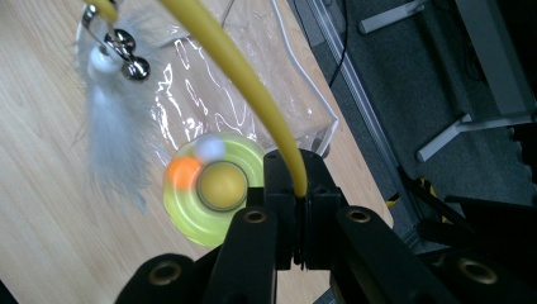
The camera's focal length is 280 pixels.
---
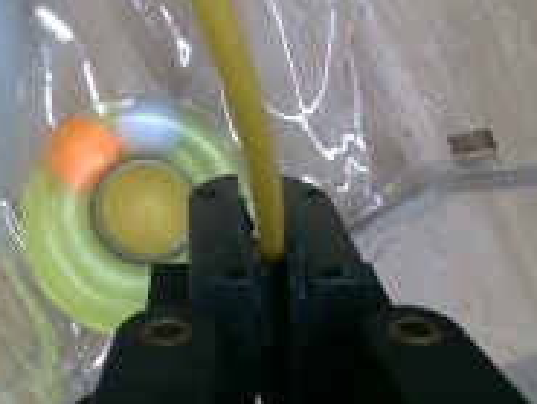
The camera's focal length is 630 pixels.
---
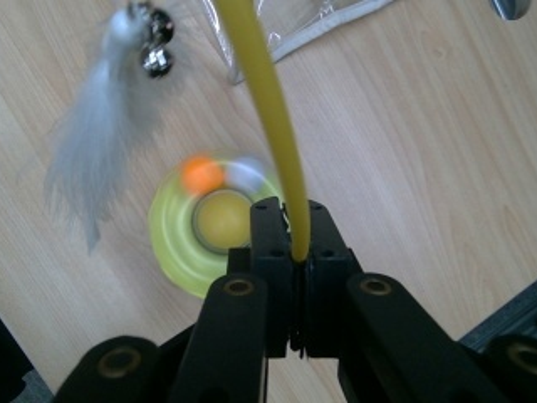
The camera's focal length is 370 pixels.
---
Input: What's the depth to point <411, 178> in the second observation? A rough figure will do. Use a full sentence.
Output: Point <411, 178> in the second observation is at a depth of 32 cm.
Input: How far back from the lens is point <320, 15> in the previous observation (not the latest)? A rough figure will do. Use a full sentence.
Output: Point <320, 15> in the previous observation (not the latest) sits 30 cm from the camera.
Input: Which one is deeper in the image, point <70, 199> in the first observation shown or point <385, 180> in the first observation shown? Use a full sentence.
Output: From the camera's viewpoint, the farther of point <385, 180> in the first observation shown and point <70, 199> in the first observation shown is point <385, 180> in the first observation shown.
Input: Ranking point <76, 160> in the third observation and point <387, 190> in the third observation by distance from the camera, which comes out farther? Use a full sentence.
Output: In terms of distance to the camera, between point <76, 160> in the third observation and point <387, 190> in the third observation the larger belongs to point <387, 190> in the third observation.
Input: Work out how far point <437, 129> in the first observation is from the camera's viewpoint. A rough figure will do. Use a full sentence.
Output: The camera depth at point <437, 129> in the first observation is 164 cm.
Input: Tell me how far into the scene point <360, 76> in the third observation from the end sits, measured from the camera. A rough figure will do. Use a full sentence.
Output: In camera coordinates, point <360, 76> in the third observation from the end has a depth of 145 cm.
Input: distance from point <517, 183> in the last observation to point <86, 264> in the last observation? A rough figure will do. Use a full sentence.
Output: Taking depth into account, point <517, 183> in the last observation and point <86, 264> in the last observation are 39 cm apart.
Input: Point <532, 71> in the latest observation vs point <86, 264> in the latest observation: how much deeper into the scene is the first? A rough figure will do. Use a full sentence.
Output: Relative to point <86, 264> in the latest observation, point <532, 71> in the latest observation is further back by 9 cm.
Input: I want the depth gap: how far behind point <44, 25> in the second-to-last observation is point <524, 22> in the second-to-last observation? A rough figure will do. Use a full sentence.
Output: The difference in camera distance, point <524, 22> in the second-to-last observation minus point <44, 25> in the second-to-last observation, is 7 cm.
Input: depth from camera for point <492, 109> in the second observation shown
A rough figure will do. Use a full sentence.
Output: The depth of point <492, 109> in the second observation shown is 33 cm.
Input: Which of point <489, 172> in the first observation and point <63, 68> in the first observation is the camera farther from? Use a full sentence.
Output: Ranking point <489, 172> in the first observation and point <63, 68> in the first observation by depth, the farther comes out as point <489, 172> in the first observation.
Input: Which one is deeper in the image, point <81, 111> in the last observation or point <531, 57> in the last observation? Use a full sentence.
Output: Between point <531, 57> in the last observation and point <81, 111> in the last observation, the more distant from the lens is point <531, 57> in the last observation.
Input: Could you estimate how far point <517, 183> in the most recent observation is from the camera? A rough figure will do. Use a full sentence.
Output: Point <517, 183> in the most recent observation lies at roughly 35 cm from the camera.
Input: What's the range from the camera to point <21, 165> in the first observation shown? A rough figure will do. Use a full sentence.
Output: The camera is separated from point <21, 165> in the first observation shown by 37 cm.
